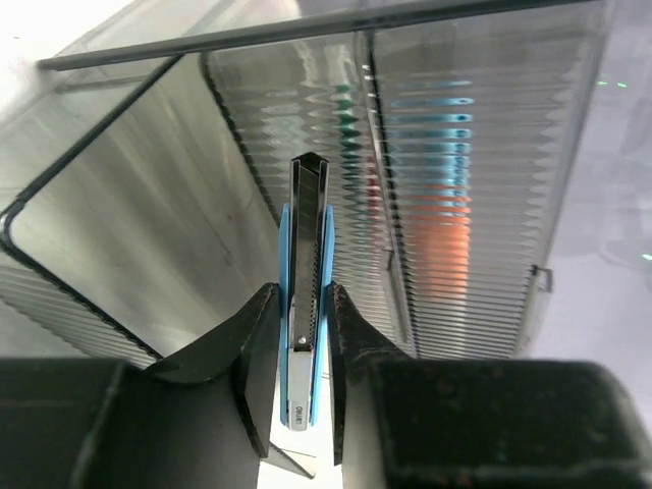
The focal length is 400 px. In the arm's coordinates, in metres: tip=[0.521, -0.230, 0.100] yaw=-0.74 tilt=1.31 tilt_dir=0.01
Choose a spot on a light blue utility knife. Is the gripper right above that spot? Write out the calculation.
Light blue utility knife: at (304, 265)
Where the gripper would land: (135, 275)
Gap right in the image ≈ -0.018 m, after correcting for the viewing angle (in raw pixels, the point is right of the landing spot)
Gap up in the image ≈ 0.015 m
Image right, in the arm's axes = (cos(yaw), sin(yaw)) = (cos(-0.74), sin(-0.74)) = (0.738, -0.674)
Image up, in the arm's axes = (-sin(yaw), cos(yaw)) = (0.674, 0.738)
Move = gap right × image right + gap up × image up = -0.018 × (0.738, -0.674) + 0.015 × (0.674, 0.738) = (-0.003, 0.023) m
New position = tip + move = (0.521, -0.230) + (-0.003, 0.023) = (0.518, -0.207) m
Distance to move = √((-0.003)² + 0.023²) = 0.023 m
Lined up (within 0.02 m)? 0.023 ≥ 0.02, so no
